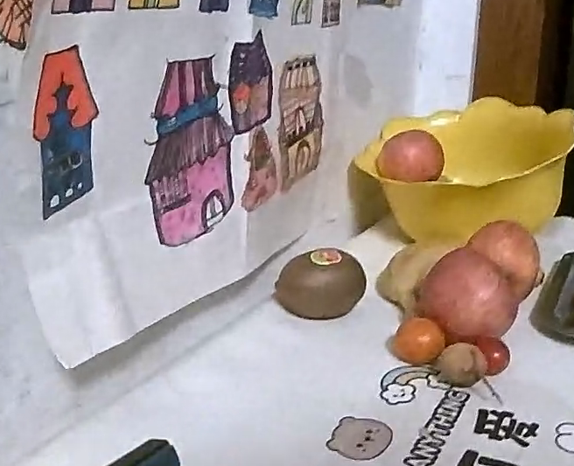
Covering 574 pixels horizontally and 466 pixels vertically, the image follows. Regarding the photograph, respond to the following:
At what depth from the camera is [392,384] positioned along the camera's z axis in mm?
391

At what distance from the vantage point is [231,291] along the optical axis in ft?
1.51

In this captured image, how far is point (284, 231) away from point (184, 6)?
0.701 feet

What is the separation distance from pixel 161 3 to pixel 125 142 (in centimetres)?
8.0

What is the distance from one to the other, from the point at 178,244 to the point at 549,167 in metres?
0.33

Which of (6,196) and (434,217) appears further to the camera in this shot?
(434,217)

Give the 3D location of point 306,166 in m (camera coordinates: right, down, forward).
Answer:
(0.015, -0.054, 0.529)

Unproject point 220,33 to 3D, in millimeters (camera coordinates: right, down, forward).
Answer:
(-44, -125, 394)

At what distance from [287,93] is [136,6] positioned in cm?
17.9

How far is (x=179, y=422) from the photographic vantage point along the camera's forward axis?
0.34 meters

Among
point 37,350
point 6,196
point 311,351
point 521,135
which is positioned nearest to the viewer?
point 6,196

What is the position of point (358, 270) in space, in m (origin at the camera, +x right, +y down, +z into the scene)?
(0.052, 0.027, 0.471)

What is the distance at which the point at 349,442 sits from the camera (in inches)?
13.15

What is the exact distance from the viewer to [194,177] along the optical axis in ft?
1.32

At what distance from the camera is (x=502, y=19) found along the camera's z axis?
2.319ft

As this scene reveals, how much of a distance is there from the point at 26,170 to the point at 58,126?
2.7cm

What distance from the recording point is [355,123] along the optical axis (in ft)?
2.05

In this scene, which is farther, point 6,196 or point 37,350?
point 37,350

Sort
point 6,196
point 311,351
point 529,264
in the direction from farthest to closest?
point 529,264 → point 311,351 → point 6,196

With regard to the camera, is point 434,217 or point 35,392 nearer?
point 35,392

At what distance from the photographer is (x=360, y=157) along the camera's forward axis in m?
0.63

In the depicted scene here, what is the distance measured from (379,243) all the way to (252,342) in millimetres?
232

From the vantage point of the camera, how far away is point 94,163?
329mm
